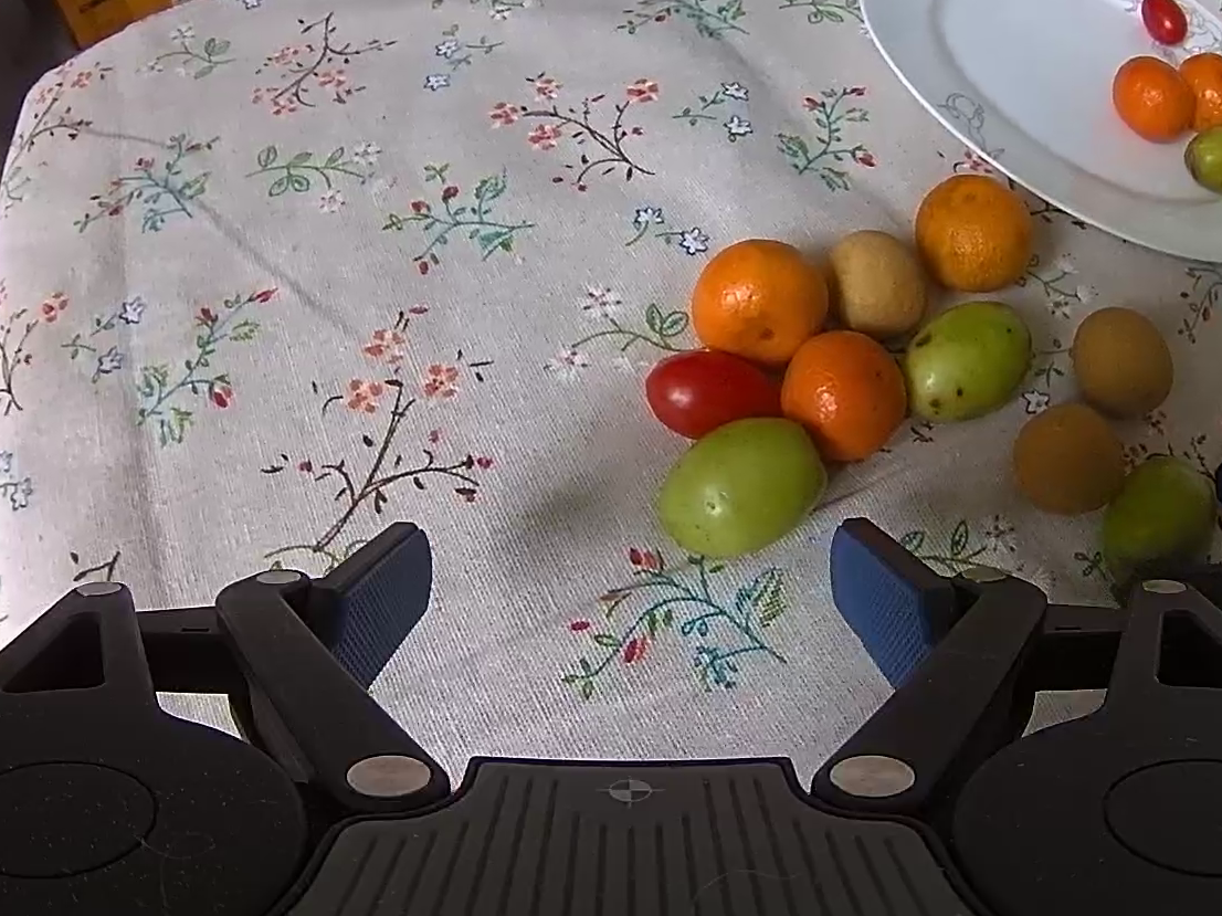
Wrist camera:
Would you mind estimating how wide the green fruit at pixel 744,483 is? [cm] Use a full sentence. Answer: Side to side, the width of the green fruit at pixel 744,483 is about 3.6 cm.
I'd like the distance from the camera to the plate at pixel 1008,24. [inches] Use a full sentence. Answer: Relative to the camera, the plate at pixel 1008,24 sits at a depth of 11.5 in.
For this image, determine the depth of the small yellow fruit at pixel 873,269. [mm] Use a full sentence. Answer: From the lens, the small yellow fruit at pixel 873,269 is about 200 mm away.
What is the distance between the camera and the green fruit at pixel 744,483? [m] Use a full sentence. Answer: The green fruit at pixel 744,483 lies at roughly 0.167 m from the camera.
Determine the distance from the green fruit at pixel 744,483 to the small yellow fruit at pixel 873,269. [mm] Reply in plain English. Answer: Straight-line distance, the green fruit at pixel 744,483 to the small yellow fruit at pixel 873,269: 69 mm.
